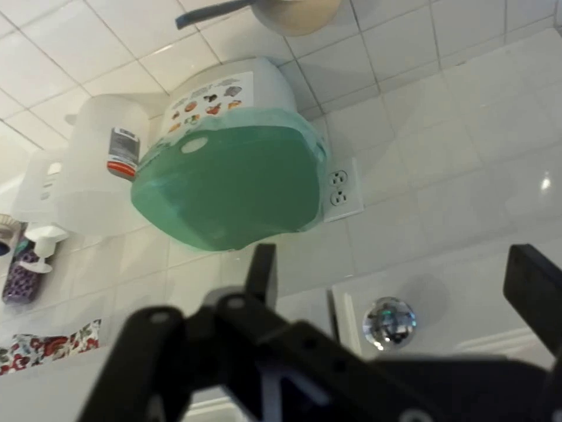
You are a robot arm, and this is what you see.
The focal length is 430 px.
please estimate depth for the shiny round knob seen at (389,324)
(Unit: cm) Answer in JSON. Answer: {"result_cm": 25.0}
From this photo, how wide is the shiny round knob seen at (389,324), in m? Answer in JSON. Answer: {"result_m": 0.028}
